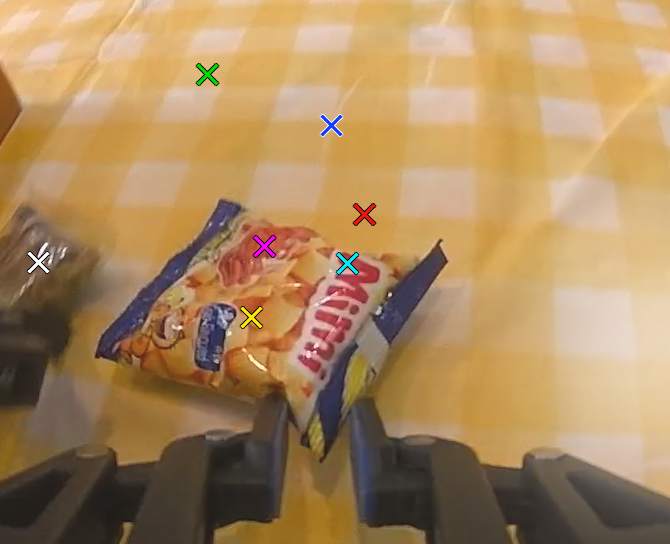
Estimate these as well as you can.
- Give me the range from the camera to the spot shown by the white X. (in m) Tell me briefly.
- Depth: 0.203 metres.
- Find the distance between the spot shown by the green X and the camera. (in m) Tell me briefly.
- Approximately 0.292 metres.
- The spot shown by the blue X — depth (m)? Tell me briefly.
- Roughly 0.260 metres from the viewpoint.
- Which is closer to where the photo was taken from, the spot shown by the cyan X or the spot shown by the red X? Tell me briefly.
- It looks like the spot shown by the cyan X is nearer.
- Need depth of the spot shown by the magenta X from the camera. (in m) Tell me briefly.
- Somewhere near 0.167 metres.
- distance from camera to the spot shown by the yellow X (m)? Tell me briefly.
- I'd estimate 0.153 metres.
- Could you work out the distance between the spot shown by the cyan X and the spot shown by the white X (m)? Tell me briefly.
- Around 0.124 metres.
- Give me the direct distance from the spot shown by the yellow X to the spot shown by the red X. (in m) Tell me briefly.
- Roughly 0.090 metres in a straight line.
